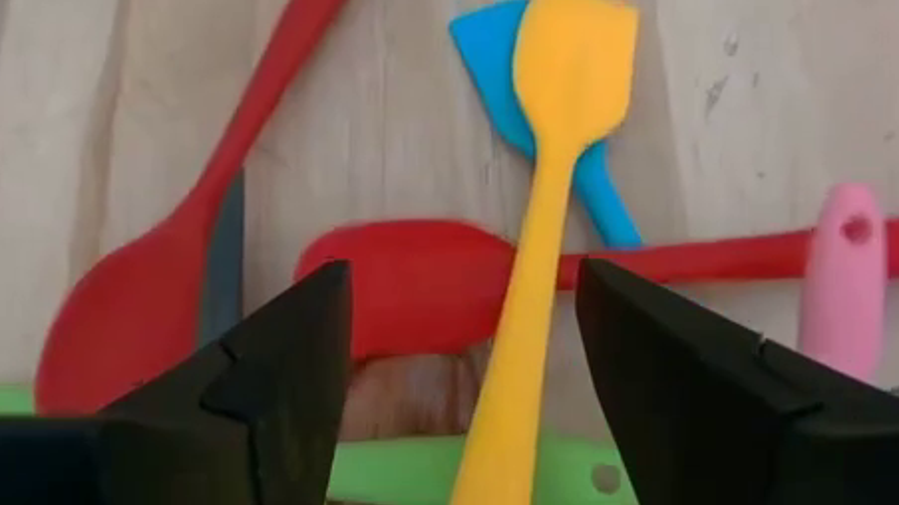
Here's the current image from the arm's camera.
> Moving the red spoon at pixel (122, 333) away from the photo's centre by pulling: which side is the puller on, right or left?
Left.
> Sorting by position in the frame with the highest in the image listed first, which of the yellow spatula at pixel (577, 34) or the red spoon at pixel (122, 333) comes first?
The yellow spatula.
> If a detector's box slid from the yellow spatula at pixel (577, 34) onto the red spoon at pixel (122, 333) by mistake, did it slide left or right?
Left.
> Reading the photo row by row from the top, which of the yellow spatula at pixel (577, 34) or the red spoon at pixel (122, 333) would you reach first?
The yellow spatula.
